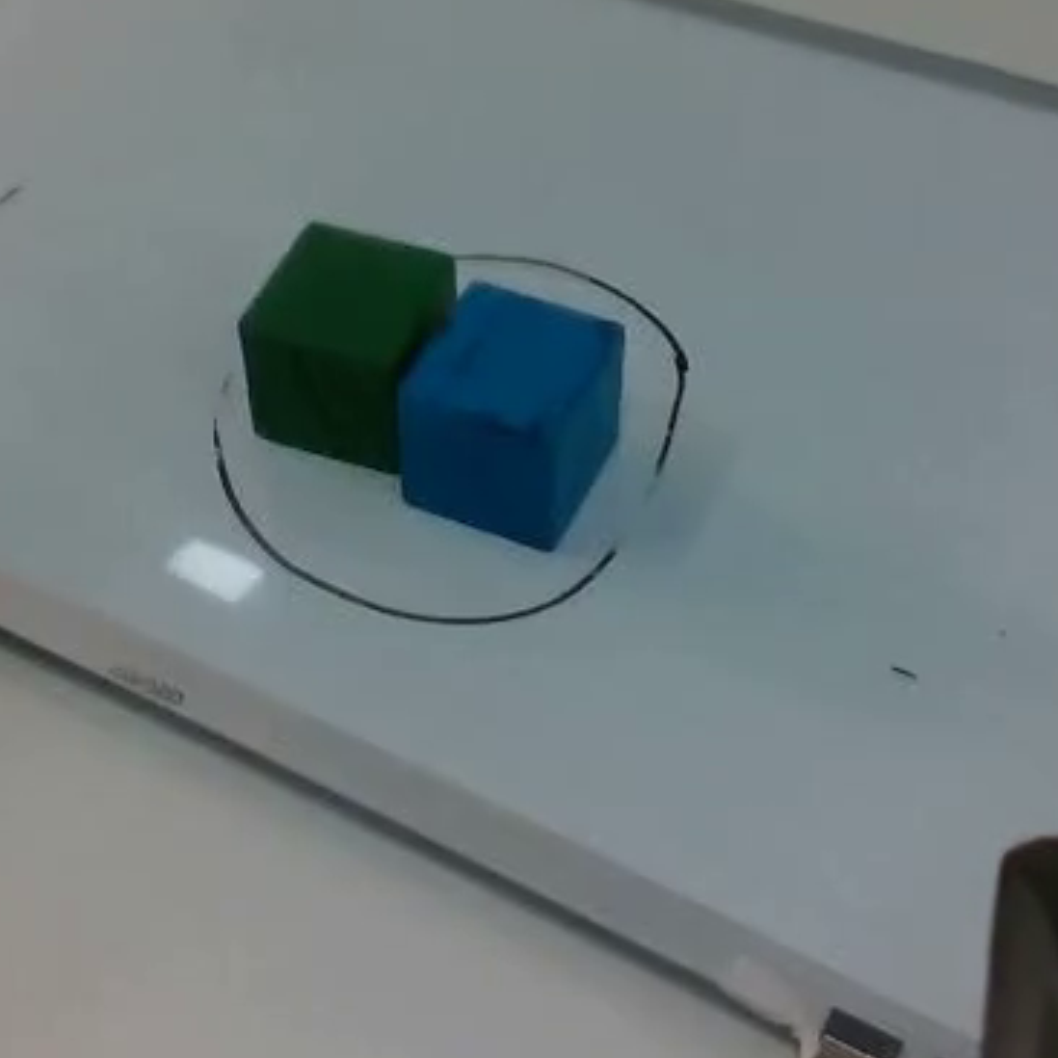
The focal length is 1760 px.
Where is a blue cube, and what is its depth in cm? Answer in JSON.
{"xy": [513, 409], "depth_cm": 46.7}
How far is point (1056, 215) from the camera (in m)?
0.598
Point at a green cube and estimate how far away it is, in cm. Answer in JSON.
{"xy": [348, 339], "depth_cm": 48.8}
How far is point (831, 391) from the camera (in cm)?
54.1
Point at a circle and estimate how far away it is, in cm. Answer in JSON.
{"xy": [394, 594], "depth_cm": 49.0}
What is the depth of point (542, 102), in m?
0.653
